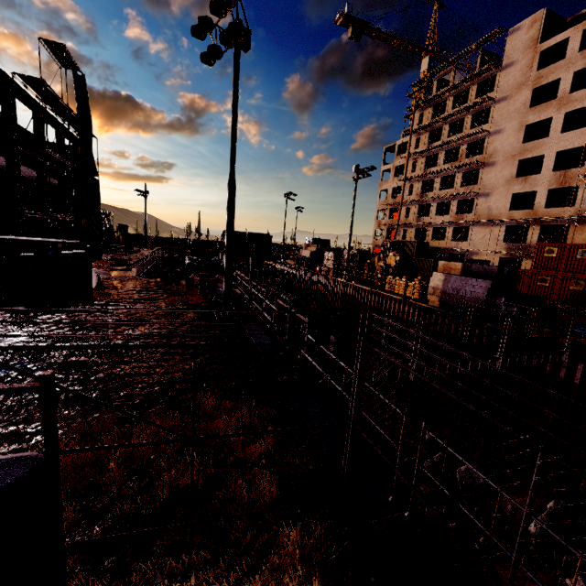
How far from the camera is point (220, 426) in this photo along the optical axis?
5.29m

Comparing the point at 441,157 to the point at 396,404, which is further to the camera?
the point at 441,157

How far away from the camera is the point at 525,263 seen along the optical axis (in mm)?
35562

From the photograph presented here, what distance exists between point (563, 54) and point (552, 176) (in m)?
16.1

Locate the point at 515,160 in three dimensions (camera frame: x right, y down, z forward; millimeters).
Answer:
(27941, -16581, 36719)

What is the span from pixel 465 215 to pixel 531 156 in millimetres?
10020

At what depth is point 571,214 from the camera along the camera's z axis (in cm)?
3136

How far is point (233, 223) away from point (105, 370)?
7213 mm

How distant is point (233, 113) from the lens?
451 inches

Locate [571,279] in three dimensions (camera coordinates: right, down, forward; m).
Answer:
(23.63, -1.13, 24.83)

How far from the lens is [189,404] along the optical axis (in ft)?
20.0

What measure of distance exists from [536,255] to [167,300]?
105 ft

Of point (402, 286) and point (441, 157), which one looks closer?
point (402, 286)

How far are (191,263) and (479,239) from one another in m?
40.3

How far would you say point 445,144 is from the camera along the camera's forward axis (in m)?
45.7

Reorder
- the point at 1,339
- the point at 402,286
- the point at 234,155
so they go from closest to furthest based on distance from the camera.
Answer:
the point at 1,339, the point at 234,155, the point at 402,286

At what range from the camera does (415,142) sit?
5284cm

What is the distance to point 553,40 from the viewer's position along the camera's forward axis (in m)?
33.1

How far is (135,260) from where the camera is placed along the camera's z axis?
33.7m

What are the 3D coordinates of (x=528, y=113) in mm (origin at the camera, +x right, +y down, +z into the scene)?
(28516, -21761, 35438)

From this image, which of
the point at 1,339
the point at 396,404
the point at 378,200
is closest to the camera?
the point at 1,339

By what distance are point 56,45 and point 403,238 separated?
53488mm

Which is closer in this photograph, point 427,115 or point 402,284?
point 402,284
